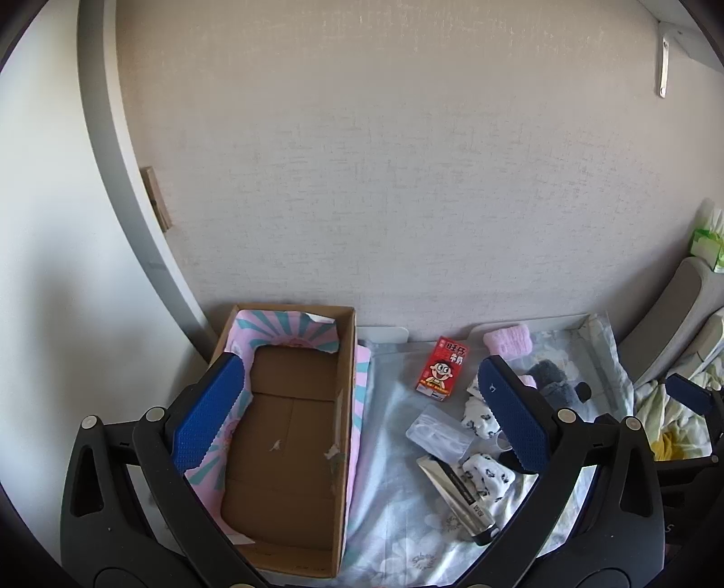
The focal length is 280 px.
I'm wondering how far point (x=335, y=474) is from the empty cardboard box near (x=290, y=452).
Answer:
about 4.1 in
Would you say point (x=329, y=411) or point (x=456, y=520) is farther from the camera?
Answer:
point (x=329, y=411)
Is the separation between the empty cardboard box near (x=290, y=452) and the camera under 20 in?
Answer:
yes
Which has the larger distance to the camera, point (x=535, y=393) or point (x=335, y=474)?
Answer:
point (x=335, y=474)
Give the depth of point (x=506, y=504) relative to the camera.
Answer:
about 9.2 in
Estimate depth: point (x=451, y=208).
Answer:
about 9.9 in
